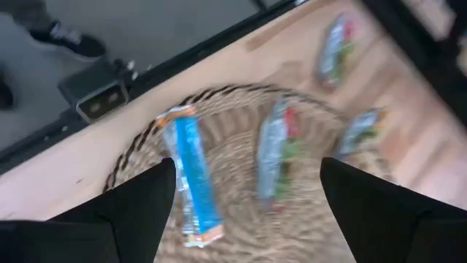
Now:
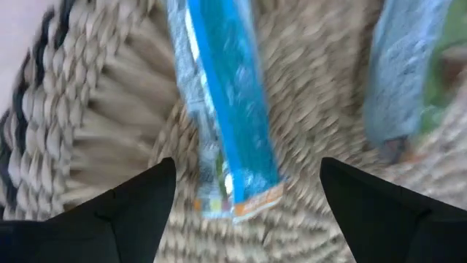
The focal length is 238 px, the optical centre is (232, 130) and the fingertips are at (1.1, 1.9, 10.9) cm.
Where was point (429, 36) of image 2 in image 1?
[279, 154]
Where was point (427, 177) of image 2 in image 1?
[301, 219]
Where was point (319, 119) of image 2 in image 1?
[238, 194]
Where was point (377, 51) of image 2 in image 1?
[259, 161]
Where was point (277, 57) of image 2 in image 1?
[215, 167]
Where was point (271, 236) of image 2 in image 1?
[221, 259]
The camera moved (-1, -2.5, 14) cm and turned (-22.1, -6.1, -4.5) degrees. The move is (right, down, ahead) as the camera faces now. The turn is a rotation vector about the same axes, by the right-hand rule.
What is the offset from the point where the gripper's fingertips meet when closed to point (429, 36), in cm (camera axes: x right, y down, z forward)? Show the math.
Same point in image 1: (279, 154)
Lens distortion: small
With the camera's turn undone = (279, 154) rotated by (22.1, 6.1, 4.5) degrees = (310, 65)
Shift in x = 310 - 429 = -119 px
Pixels from centre = 310 - 232 = 78 px
Depth = (focal length * move right - pixels from centre * move ahead) / shift = (238 * (-1) - 78 * 14) / (-119) = (-238 - 1092) / (-119) = -1330 / (-119) = 11.2 cm
Right of the camera ~ 9.4 cm
Down from the camera ~ -4.5 cm
From the fingertips = (right, down, depth) - fingertips = (9.4, -4.5, 11.2) - (1.1, 1.9, 10.9) = (8.3, -6.4, 0.3) cm
Between the fingers? no
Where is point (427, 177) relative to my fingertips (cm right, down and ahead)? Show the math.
Same point in image 1: (301, 219)
Lens distortion: small
With the camera's turn undone = (301, 219) rotated by (22.1, 6.1, 4.5) degrees = (320, 131)
Shift in x = 320 - 427 = -107 px
Pixels from centre = 320 - 232 = 88 px
Depth = (focal length * move right - pixels from centre * move ahead) / shift = (238 * (-1) - 88 * 14) / (-107) = (-238 - 1232) / (-107) = -1470 / (-107) = 13.7 cm
Right of the camera ~ 11.4 cm
Down from the camera ~ 2.7 cm
From the fingertips = (right, down, depth) - fingertips = (11.4, 2.7, 13.7) - (1.1, 1.9, 10.9) = (10.3, 0.8, 2.8) cm
Between the fingers? no
